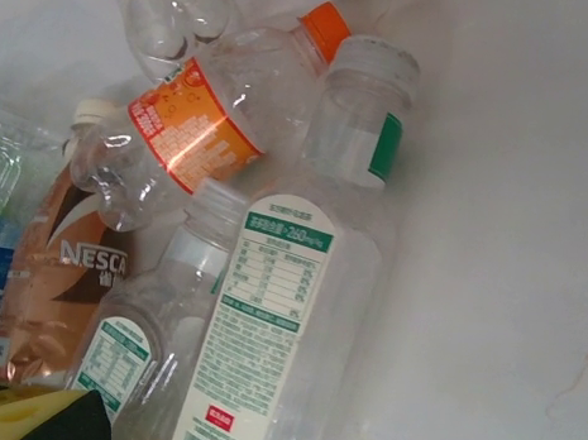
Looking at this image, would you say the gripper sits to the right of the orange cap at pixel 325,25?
yes
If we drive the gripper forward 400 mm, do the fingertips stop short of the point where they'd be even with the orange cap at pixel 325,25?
no
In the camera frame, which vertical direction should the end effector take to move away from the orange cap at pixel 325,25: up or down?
down
